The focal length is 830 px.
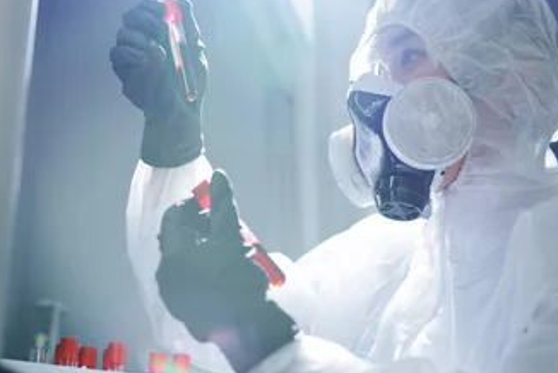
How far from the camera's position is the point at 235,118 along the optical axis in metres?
1.56

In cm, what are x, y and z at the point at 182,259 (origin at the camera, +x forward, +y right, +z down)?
(86, -10, 8)

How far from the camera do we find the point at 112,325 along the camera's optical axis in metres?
1.37

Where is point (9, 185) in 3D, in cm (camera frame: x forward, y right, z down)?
(57, -19, 0)

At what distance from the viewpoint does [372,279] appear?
1.27m

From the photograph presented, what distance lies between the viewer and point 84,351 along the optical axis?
3.42 feet

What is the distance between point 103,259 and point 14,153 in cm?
88

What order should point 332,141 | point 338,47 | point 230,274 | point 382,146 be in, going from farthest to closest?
point 338,47, point 332,141, point 382,146, point 230,274

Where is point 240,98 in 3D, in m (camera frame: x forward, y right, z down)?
(1.59, -0.07, -0.17)

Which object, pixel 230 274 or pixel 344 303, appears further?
pixel 344 303

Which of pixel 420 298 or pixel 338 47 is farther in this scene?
pixel 338 47

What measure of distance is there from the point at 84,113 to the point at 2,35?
0.88 metres

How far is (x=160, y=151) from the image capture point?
113 cm

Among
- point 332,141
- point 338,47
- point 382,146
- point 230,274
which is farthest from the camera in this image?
point 338,47

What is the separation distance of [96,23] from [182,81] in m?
0.45

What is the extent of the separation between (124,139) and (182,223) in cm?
55

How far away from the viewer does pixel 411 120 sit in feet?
3.45

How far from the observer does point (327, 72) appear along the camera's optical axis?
194 centimetres

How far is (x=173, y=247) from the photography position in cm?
87

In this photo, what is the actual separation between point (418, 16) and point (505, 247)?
1.11ft

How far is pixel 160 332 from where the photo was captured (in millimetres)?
1119

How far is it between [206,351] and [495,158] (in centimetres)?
49
